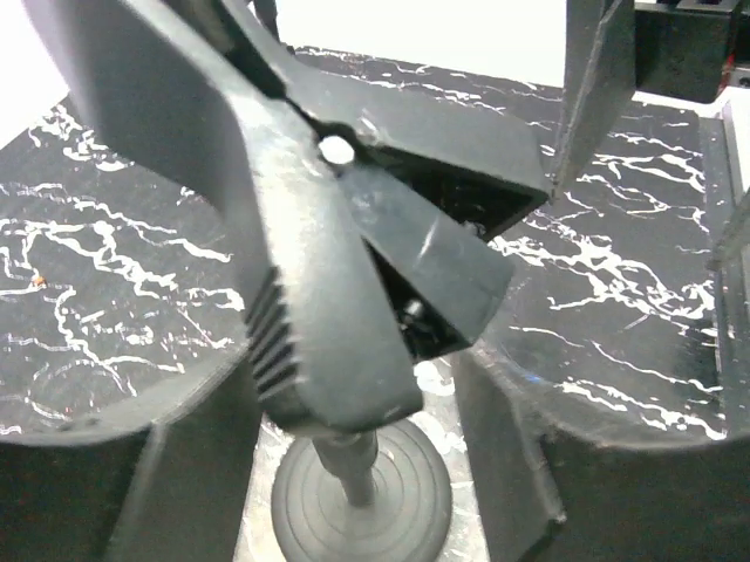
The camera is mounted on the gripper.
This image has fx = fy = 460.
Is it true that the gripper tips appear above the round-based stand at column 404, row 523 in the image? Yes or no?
yes

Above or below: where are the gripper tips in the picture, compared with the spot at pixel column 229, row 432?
above

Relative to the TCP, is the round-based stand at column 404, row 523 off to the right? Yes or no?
yes

